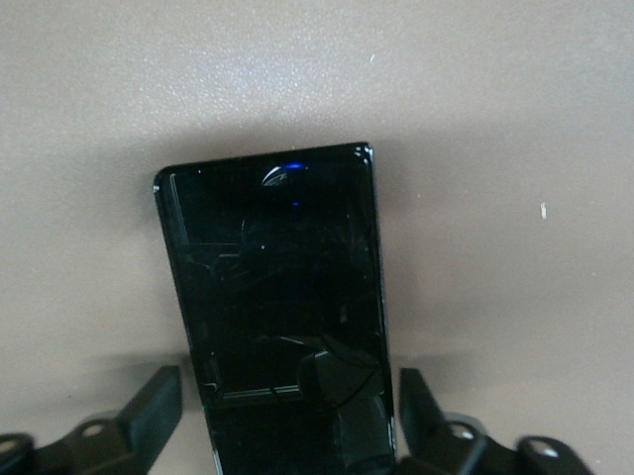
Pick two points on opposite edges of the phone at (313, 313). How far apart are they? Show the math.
Real size ~ 6.8 cm
Endpoints: (184, 325), (384, 307)
Size in the image = sqrt((384 - 184)**2 + (325 - 307)**2) = 201 px
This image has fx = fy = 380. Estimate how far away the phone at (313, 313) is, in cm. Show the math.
Distance from the camera = focal length * real size / size in the image = 380 * 6.8 / 201 = 12.9 cm
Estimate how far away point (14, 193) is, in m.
0.13
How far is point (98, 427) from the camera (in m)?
0.11
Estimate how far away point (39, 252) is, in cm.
13.5
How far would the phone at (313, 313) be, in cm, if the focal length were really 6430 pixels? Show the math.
Distance from the camera = focal length * real size / size in the image = 6430 * 6.8 / 201 = 217.5 cm
